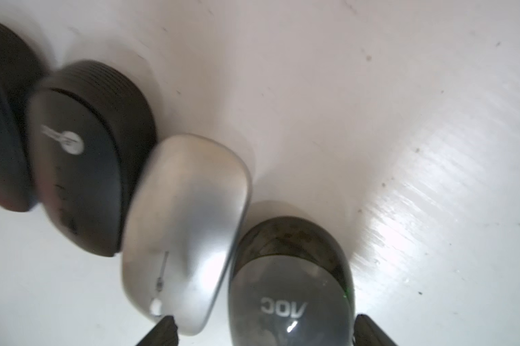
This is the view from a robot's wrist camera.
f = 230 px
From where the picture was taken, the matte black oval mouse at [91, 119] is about 98 mm away.
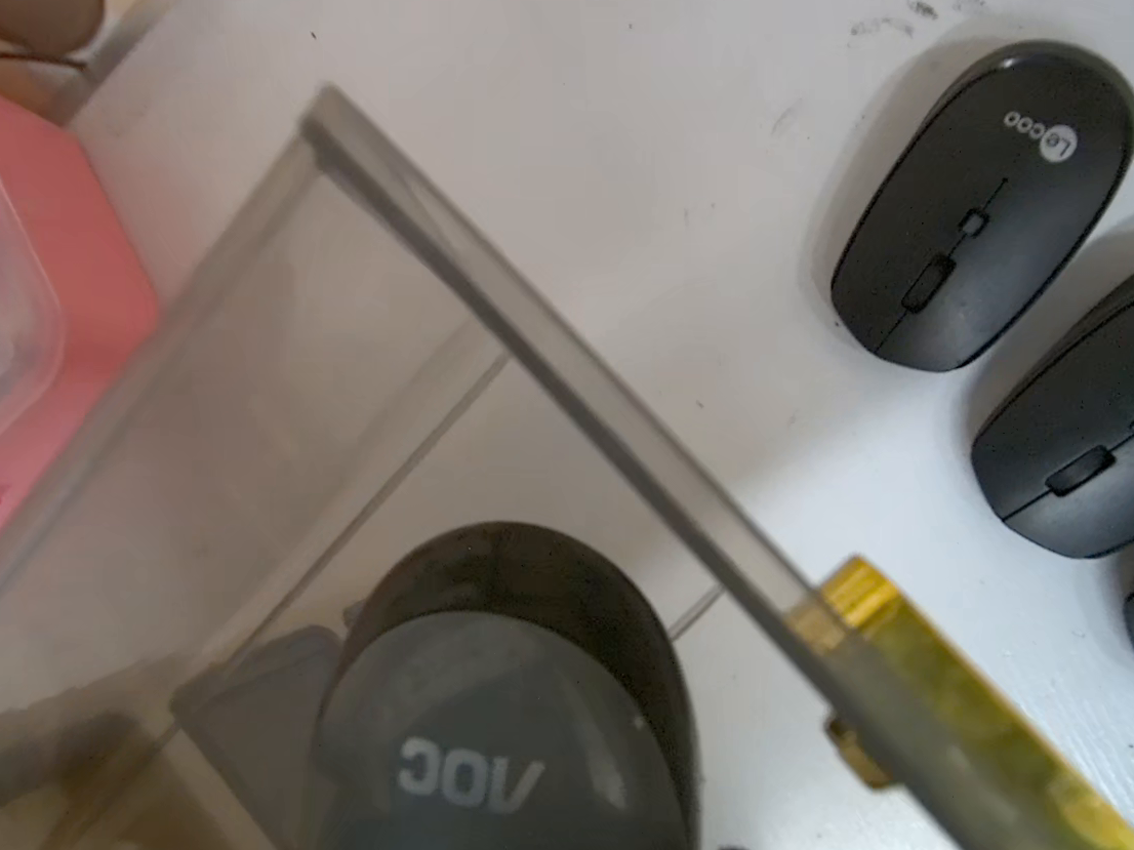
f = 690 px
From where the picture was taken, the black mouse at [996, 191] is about 204 mm away.
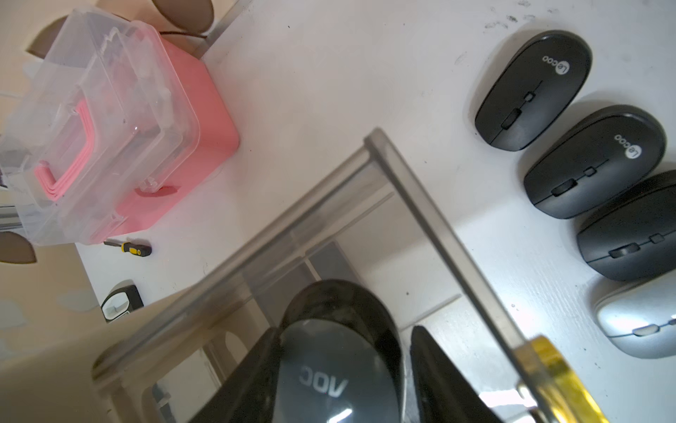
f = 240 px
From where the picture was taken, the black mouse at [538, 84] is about 193 mm away.
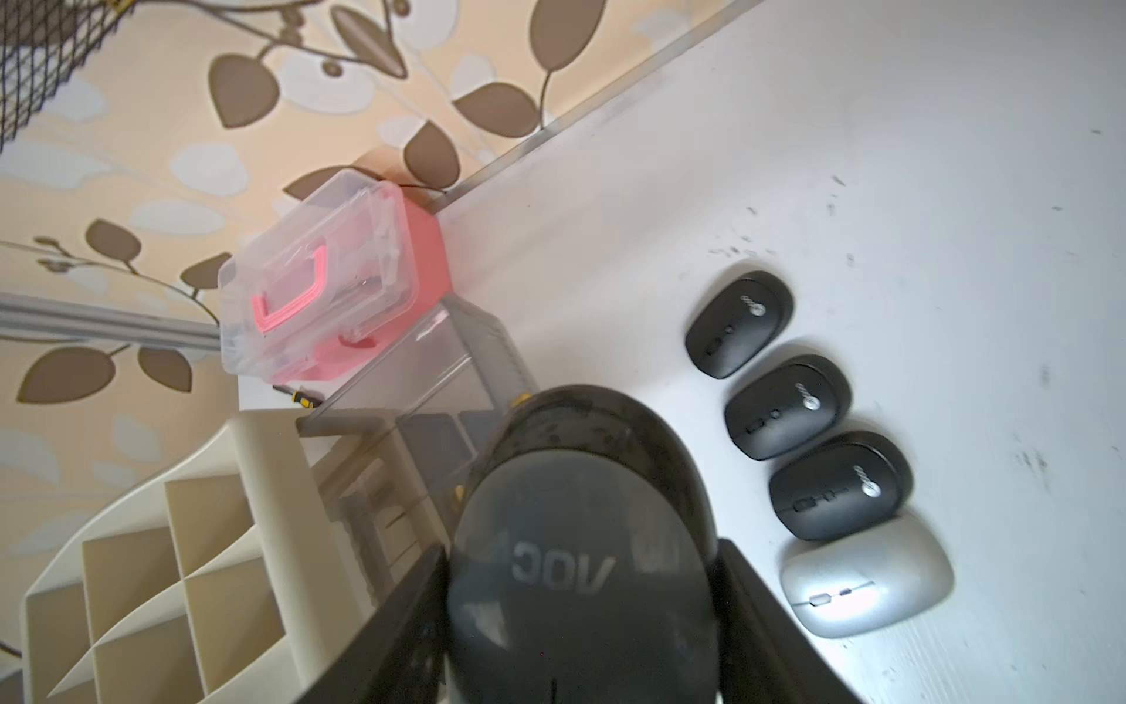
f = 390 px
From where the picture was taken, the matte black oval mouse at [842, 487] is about 288 mm away.
